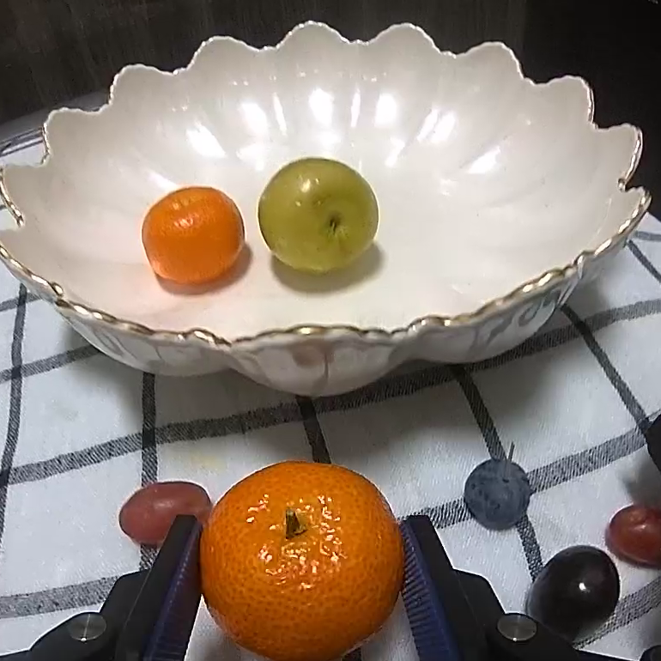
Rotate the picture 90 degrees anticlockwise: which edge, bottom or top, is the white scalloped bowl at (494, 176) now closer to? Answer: top
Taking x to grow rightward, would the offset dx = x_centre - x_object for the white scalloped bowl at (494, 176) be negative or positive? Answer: negative
